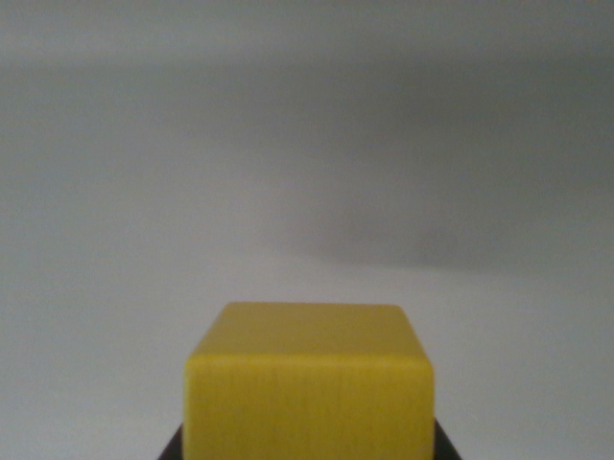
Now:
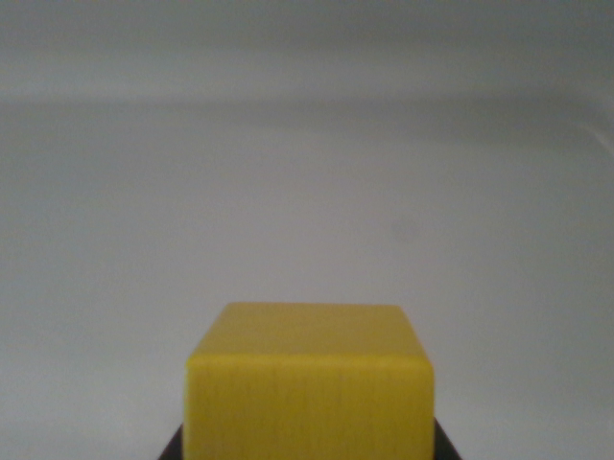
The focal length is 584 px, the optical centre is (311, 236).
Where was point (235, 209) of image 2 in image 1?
[192, 214]
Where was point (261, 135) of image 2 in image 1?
[228, 107]
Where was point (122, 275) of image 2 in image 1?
[32, 308]
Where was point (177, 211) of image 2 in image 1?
[108, 216]
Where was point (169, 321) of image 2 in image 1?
[99, 373]
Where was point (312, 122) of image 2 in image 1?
[302, 88]
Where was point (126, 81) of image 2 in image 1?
[33, 29]
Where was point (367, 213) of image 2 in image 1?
[382, 220]
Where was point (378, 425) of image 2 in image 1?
moved
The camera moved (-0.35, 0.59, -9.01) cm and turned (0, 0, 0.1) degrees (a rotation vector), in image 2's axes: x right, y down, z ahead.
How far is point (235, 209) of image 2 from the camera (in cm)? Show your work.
Match in image 1: (192, 214)
Lens distortion: small
Without the rotation = (192, 214) rotated by (0, 0, -0.1) degrees = (192, 214)
Parallax in x = 192 - 235 = -43 px
Pixels from centre = 192 - 311 = -119 px
Depth = (focal length * move right - pixels from centre * move ahead) / parallax = (584 * (-0.35) - (-119) * (-9.01)) / (-43) = (-204.4 - 1072.19) / (-43) = -1276.59 / (-43) = 29.7 cm
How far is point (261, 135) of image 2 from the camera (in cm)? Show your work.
Match in image 1: (228, 107)
Lens distortion: small
Without the rotation = (228, 107) rotated by (0, 0, -0.1) degrees = (228, 107)
Parallax in x = 228 - 261 = -33 px
Pixels from centre = 228 - 311 = -83 px
Depth = (focal length * move right - pixels from centre * move ahead) / parallax = (584 * (-0.35) - (-83) * (-9.01)) / (-33) = (-204.4 - 747.83) / (-33) = -952.23 / (-33) = 28.9 cm
